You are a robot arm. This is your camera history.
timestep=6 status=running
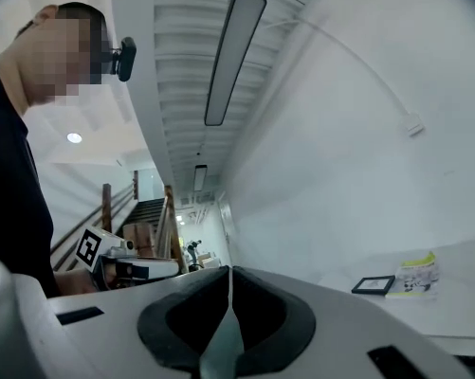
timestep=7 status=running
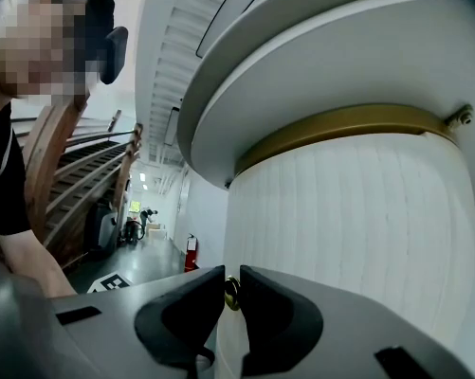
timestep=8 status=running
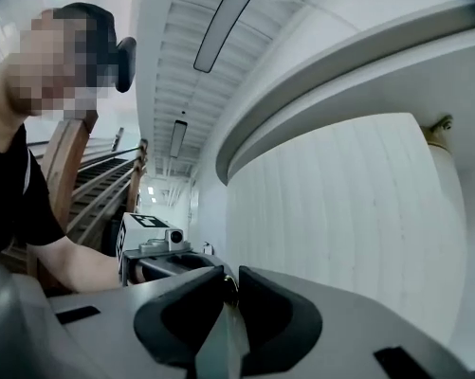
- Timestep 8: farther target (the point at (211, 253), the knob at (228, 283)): point at (211, 253)
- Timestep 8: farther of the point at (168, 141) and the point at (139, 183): point at (168, 141)
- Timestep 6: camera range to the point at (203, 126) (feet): 6.3
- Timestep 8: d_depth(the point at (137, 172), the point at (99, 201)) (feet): 4.6
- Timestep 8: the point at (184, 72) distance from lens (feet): 5.2
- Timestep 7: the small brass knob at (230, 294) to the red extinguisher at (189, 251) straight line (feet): 5.7
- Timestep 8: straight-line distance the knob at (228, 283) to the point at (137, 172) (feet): 9.8
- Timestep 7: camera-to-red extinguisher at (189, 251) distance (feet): 5.2
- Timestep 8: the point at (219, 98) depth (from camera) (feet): 6.9
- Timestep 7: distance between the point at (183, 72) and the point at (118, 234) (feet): 9.5
